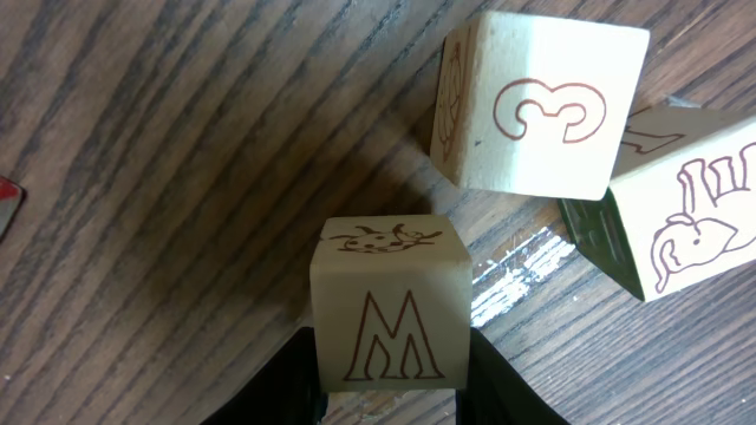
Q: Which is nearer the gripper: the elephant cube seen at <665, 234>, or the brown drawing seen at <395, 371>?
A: The brown drawing.
